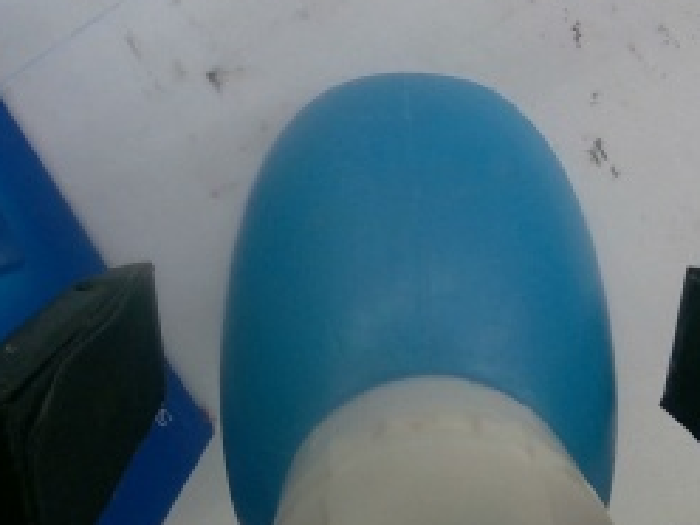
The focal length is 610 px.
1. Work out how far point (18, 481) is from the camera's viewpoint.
6.3 centimeters.
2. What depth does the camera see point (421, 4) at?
21.9 centimeters.
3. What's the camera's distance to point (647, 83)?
22.3 centimeters.
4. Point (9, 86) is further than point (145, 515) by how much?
4.1 centimeters.
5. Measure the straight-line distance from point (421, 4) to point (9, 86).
15.6 centimeters.
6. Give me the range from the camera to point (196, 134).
23.0 centimeters.
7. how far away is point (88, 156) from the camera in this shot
23.2 centimeters.
